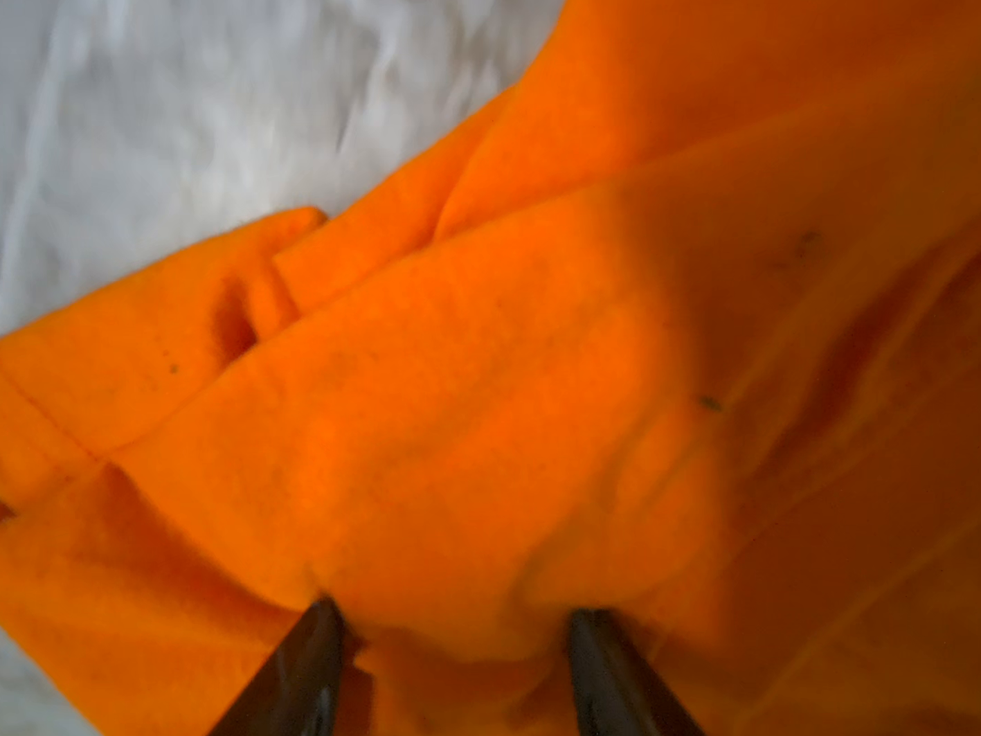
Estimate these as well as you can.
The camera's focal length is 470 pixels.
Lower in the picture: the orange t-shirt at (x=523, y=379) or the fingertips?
In the picture, the fingertips appear lower than the orange t-shirt at (x=523, y=379).
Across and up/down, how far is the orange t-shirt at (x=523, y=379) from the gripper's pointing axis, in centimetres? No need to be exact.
It's 1 cm right and 5 cm up.
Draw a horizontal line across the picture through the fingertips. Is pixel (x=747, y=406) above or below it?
Pixel (x=747, y=406) appears above the fingertips in the picture.
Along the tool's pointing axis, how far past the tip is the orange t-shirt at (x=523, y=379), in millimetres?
The orange t-shirt at (x=523, y=379): 5 mm.
